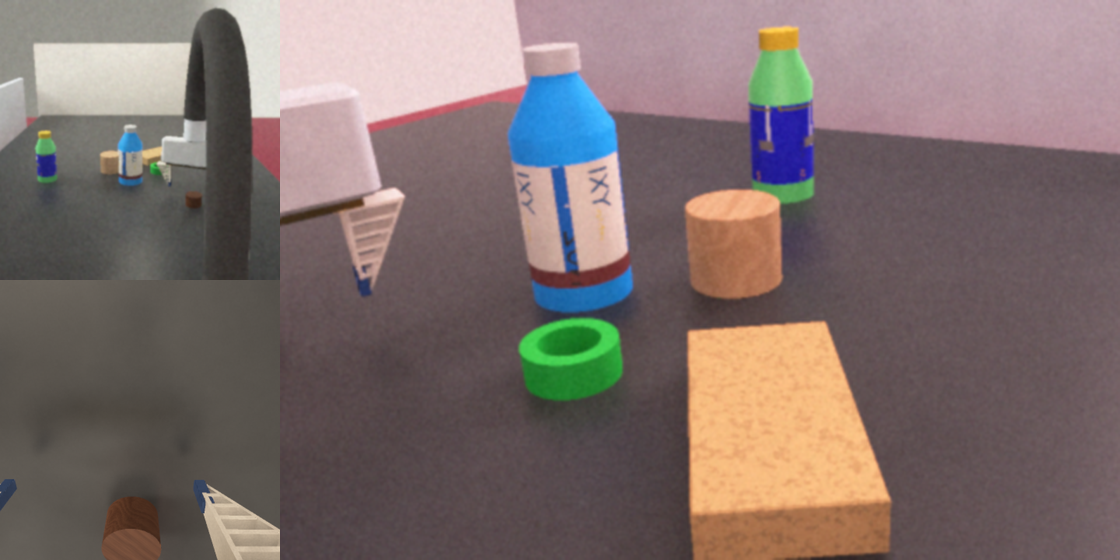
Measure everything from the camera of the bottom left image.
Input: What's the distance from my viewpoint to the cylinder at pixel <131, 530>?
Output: 129 millimetres
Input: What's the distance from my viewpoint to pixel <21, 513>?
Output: 159 millimetres
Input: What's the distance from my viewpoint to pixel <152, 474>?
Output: 145 millimetres
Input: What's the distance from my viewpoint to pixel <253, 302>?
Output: 105 millimetres
